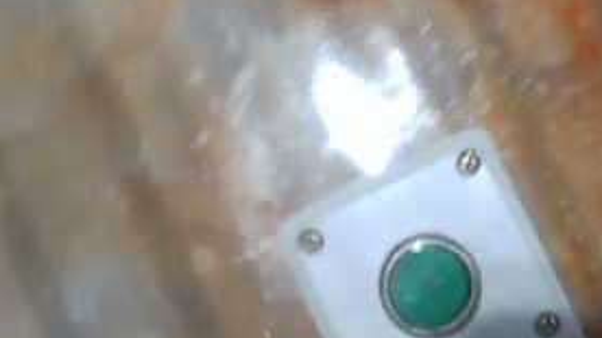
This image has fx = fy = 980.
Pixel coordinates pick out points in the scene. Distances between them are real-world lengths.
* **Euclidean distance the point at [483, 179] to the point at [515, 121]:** 7.9 centimeters
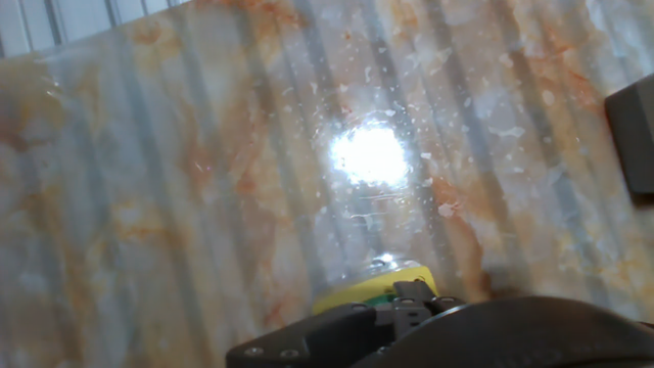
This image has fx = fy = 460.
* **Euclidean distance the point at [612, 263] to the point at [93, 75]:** 39.2 centimeters
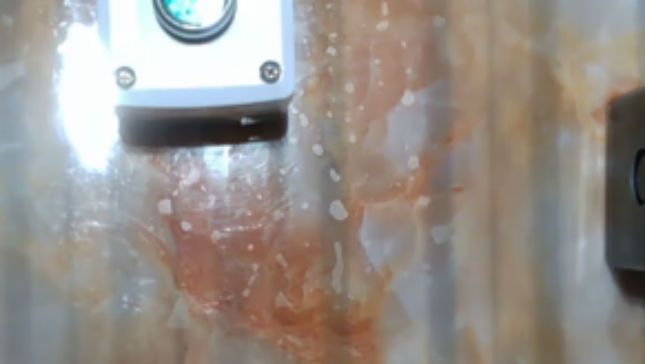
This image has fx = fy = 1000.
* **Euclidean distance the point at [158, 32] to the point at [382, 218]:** 13.5 centimeters
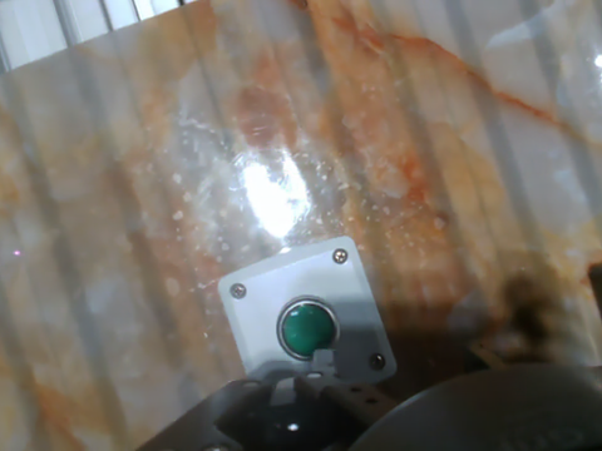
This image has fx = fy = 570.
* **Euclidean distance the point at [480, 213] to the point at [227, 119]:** 16.6 centimeters
